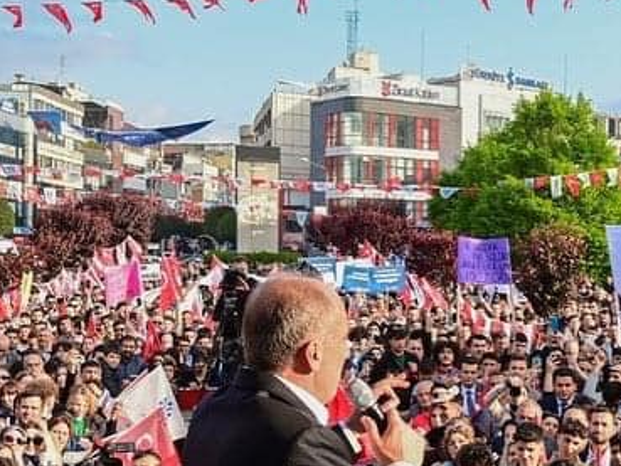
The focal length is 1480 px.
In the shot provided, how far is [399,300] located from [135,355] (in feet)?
40.7

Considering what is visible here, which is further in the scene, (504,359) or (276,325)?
(504,359)

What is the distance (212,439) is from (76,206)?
61.9m

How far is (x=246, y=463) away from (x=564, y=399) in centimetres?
1037

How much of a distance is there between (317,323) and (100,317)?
72.7ft

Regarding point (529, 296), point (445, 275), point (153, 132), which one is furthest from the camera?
point (153, 132)

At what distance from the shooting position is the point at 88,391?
13661 millimetres

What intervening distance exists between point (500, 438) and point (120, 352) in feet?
28.4

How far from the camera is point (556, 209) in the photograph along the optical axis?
2103 inches

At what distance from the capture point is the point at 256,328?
10.3ft

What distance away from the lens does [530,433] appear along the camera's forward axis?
30.9ft

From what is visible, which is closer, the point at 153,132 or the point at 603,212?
the point at 603,212

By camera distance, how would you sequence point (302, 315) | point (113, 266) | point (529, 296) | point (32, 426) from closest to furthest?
1. point (302, 315)
2. point (32, 426)
3. point (113, 266)
4. point (529, 296)

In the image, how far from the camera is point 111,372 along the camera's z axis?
58.0ft

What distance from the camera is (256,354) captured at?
3135 millimetres

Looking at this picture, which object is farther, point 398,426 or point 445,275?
point 445,275

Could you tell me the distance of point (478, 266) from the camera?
983 inches

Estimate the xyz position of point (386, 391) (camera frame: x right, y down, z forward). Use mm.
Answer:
(230, 480, 4466)

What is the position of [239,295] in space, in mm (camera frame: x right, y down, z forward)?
(-321, 286, 6796)

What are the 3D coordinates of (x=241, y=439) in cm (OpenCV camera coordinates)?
(-14, 42, 304)

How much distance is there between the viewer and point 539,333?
24143 millimetres

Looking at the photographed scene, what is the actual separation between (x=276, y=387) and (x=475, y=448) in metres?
4.85

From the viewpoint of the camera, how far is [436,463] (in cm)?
978
